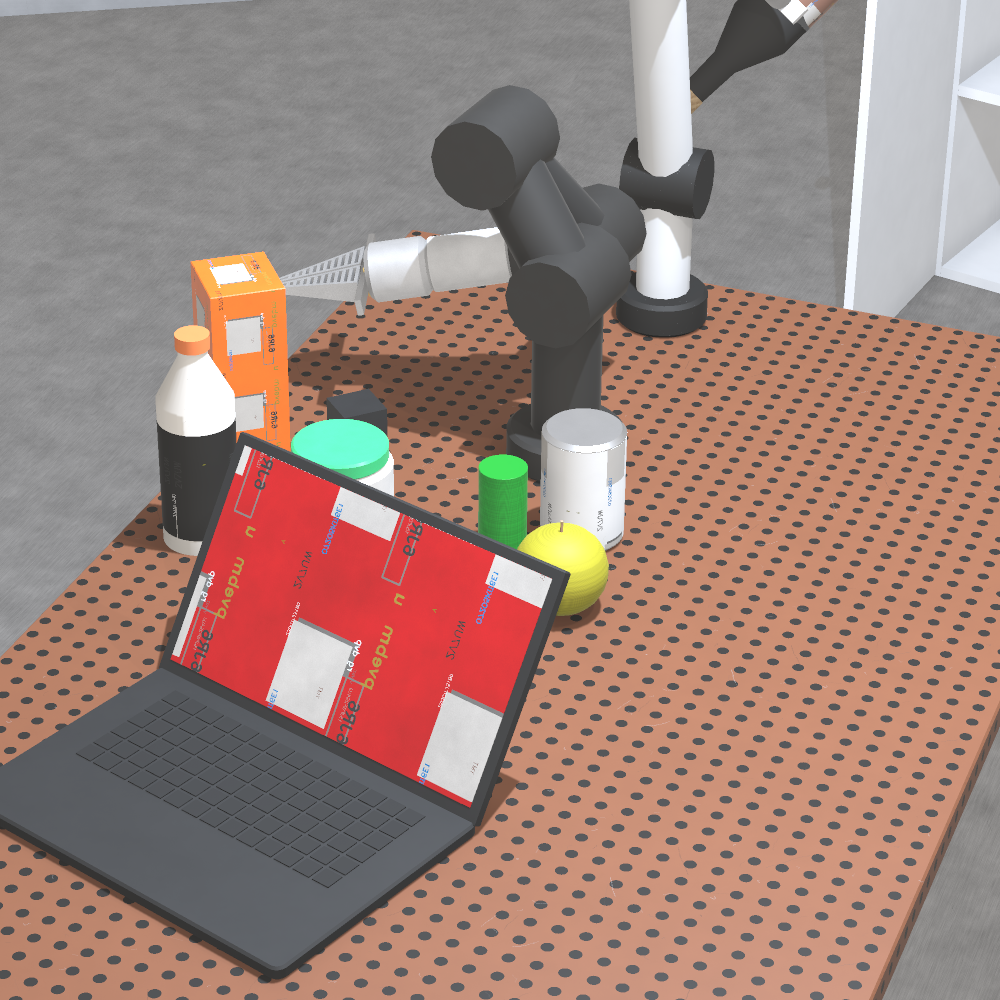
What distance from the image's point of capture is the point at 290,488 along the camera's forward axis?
236.7 centimetres

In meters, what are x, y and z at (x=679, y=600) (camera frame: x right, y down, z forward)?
(0.153, 0.086, 2.532)

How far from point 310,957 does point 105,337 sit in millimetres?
2235

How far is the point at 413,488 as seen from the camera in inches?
105.83

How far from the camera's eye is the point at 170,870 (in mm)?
2191

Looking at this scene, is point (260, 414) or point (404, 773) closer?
point (404, 773)

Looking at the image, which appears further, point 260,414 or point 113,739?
point 260,414

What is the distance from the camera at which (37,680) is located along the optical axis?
2421 mm

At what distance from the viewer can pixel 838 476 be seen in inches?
106.82

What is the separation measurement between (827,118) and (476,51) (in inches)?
25.47

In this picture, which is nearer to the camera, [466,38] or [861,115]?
[861,115]

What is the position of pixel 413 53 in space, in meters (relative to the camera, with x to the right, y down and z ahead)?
(-0.150, -0.776, 5.150)

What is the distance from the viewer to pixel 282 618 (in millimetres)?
2358

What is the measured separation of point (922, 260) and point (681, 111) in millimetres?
1607

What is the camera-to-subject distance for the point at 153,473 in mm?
3916

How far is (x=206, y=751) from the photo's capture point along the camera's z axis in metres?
2.32

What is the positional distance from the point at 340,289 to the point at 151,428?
1302 millimetres

